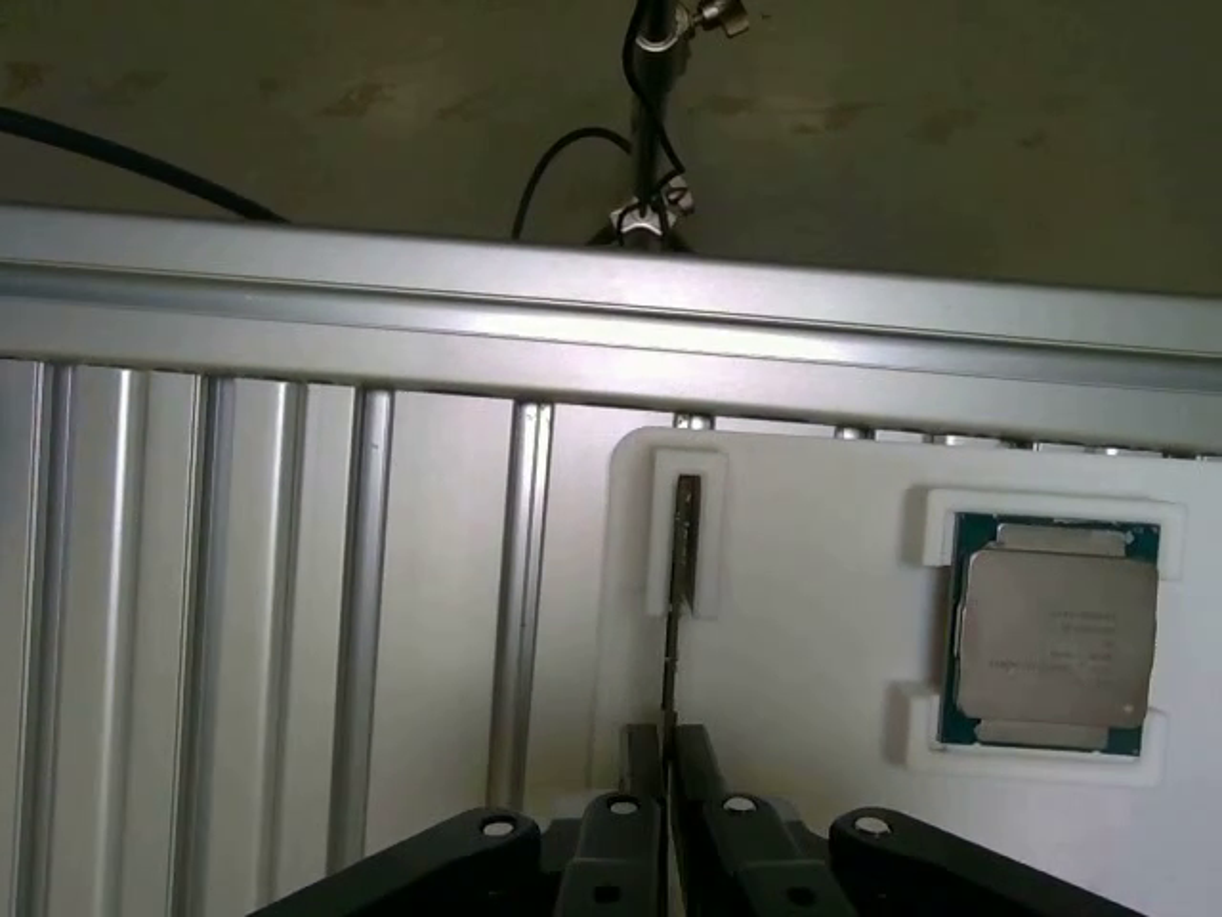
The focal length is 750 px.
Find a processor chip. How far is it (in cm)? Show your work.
Position in the image: (1054, 600)
Endpoints: (1043, 745), (1057, 520)
Size in pixels = √((1057 − 1043)² + (745 − 520)²) = 225 px
True size ≈ 5.1 cm
Depth = focal length × true size / size in pixels = 750 × 5.1 / 225 = 17.0 cm
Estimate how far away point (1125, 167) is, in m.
1.023
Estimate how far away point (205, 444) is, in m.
0.188
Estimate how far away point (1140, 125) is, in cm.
102.5
